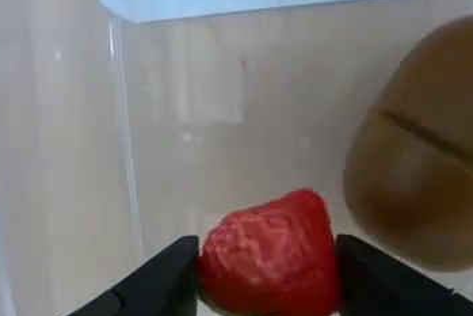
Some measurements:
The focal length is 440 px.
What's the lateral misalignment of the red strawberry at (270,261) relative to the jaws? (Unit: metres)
0.002 meters left to line up with the red strawberry at (270,261).
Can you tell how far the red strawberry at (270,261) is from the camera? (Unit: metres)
About 0.091 meters.
